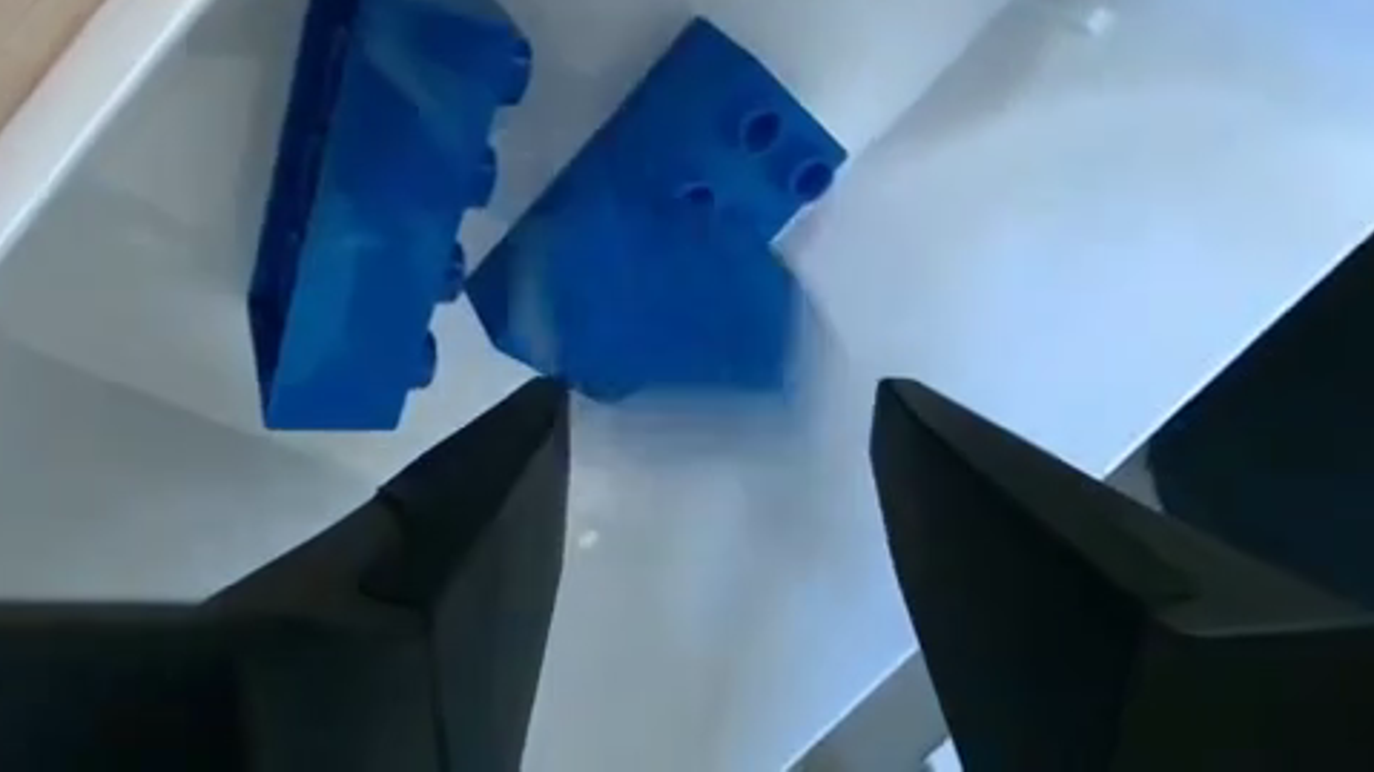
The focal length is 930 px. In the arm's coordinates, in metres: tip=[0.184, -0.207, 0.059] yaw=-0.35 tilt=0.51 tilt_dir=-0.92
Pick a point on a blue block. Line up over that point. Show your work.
Blue block: pixel (675, 231)
Going straight down, the gripper lands at: (535, 161)
Offset right in the image ≈ 0.017 m
Offset up in the image ≈ -0.009 m
Image right, in the arm's axes = (cos(yaw), sin(yaw)) = (cos(-0.35), sin(-0.35)) = (0.939, -0.343)
Image up, in the arm's axes = (-sin(yaw), cos(yaw)) = (0.343, 0.939)
Move = offset right × image right + offset up × image up = 0.017 × (0.939, -0.343) + (-0.009) × (0.343, 0.939) = (0.013, -0.014) m
Target = tip + move = (0.184, -0.207) + (0.013, -0.014) = (0.197, -0.221) m
Length of the move = √(0.013² + (-0.014)²) = 0.019 m
Lined up already (within 0.02 m)? 0.019 < 0.02, so yes
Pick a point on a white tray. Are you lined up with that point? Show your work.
White tray: pixel (1220, 170)
Going straight down, the gripper lands at: (535, 161)
Offset right in the image ≈ 0.097 m
Offset up in the image ≈ 0.003 m
Image right, in the arm's axes = (cos(yaw), sin(yaw)) = (cos(-0.35), sin(-0.35)) = (0.939, -0.343)
Image up, in the arm's axes = (-sin(yaw), cos(yaw)) = (0.343, 0.939)
Move = offset right × image right + offset up × image up = 0.097 × (0.939, -0.343) + 0.003 × (0.343, 0.939) = (0.092, -0.030) m
Target = tip + move = (0.184, -0.207) + (0.092, -0.030) = (0.276, -0.237) m
Length of the move = √(0.092² + (-0.030)²) = 0.097 m
Lined up (within 0.02 m)? 0.097 ≥ 0.02, so no
